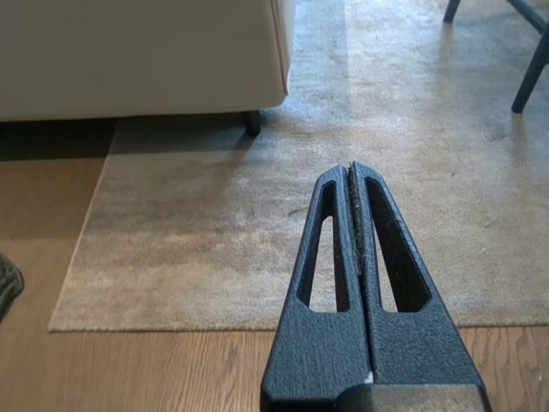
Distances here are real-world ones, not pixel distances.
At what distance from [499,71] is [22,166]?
3.872ft

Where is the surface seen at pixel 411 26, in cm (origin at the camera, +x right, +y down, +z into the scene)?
(38.3, -50.0, 113.7)

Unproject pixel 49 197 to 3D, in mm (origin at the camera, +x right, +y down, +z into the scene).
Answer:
(-496, -19, 988)

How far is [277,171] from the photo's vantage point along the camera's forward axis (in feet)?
3.061

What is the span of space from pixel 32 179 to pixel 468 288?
3.174ft

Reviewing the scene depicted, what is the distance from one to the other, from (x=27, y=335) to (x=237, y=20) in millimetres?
676

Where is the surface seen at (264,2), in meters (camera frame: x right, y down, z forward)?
(-0.014, -0.314, 0.651)

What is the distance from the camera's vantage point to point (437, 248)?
783mm

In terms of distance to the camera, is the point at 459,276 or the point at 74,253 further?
the point at 74,253

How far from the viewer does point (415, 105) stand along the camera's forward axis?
38.76 inches

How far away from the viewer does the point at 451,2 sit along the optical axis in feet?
3.566

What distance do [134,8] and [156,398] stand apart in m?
0.630

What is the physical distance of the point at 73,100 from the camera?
2.795ft

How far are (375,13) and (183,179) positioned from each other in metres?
0.736

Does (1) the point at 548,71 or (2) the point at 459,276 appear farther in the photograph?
(1) the point at 548,71

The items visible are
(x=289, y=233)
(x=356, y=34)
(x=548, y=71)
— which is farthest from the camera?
(x=356, y=34)

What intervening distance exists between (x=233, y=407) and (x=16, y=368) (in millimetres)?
401

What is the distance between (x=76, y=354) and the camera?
790mm

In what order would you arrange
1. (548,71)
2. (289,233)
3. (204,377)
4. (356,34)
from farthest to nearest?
(356,34) > (548,71) > (289,233) > (204,377)

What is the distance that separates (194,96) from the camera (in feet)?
2.698

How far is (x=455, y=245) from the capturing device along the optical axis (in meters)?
0.782

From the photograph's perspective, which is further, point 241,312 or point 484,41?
point 484,41

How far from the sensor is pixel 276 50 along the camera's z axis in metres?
0.730
